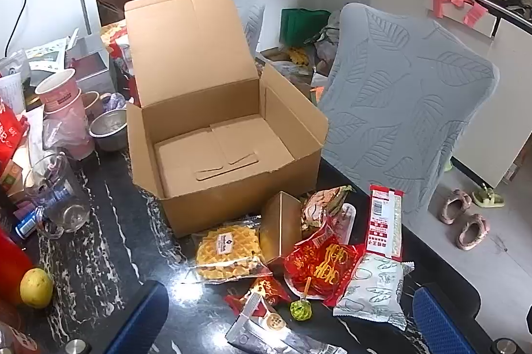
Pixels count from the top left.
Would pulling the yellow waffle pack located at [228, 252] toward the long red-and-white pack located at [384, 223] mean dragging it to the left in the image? no
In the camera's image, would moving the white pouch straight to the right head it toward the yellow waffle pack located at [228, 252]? no
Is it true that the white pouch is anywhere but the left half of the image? yes
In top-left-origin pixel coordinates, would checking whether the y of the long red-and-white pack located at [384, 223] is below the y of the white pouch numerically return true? yes
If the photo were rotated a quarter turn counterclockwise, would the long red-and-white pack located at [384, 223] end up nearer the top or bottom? top
